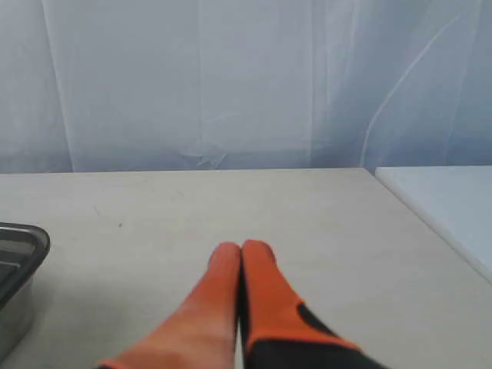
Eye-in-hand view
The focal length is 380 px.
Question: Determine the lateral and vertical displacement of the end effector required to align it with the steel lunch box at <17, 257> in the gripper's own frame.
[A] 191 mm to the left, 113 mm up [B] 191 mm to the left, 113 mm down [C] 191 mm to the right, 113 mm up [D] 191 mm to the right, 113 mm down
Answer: [B] 191 mm to the left, 113 mm down

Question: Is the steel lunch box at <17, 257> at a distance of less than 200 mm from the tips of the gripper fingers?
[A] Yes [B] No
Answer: [B] No

